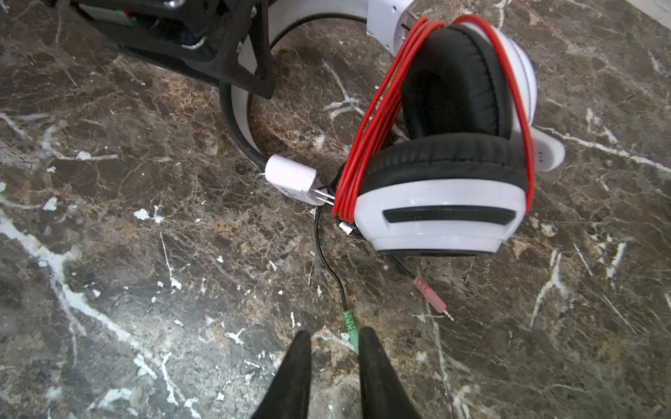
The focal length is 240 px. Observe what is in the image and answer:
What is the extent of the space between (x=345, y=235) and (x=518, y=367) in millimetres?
171

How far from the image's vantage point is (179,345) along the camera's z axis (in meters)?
0.166

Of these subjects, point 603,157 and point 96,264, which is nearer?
point 96,264

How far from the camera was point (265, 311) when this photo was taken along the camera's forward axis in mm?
177

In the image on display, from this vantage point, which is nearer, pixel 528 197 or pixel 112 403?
pixel 528 197

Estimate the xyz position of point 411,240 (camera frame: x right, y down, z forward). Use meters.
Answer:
(0.039, 0.016, 0.121)

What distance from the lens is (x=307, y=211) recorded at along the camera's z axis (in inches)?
7.64

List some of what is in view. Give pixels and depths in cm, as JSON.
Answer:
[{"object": "white-and-black headset", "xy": [443, 202], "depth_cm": 10.8}, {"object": "green plug", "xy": [349, 321], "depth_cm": 18.0}, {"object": "worktop", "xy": [145, 254], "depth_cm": 17.5}]

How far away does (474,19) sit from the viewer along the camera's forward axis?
0.134 m

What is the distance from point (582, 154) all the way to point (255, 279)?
331 millimetres

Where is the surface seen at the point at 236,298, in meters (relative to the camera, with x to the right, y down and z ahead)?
(-0.074, 0.064, 0.176)

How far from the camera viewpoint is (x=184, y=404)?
0.160 m

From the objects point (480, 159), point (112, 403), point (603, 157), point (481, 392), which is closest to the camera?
point (480, 159)

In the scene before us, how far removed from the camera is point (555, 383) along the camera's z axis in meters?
0.191

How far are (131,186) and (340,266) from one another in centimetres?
17.4

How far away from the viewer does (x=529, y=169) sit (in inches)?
4.65

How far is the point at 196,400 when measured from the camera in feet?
0.530
